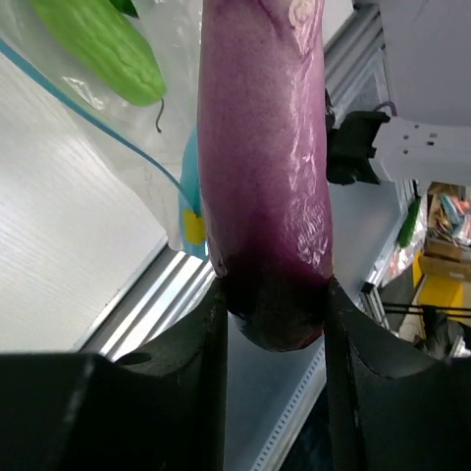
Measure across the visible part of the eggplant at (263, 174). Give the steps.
Physical span ≈ 3.9 cm
Opposite edges: (200, 177), (325, 172)
Span in the image = √((325 - 200)² + (177 - 172)²) = 125 px
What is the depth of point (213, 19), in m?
0.102
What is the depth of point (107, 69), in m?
0.269
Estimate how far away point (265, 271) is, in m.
0.127
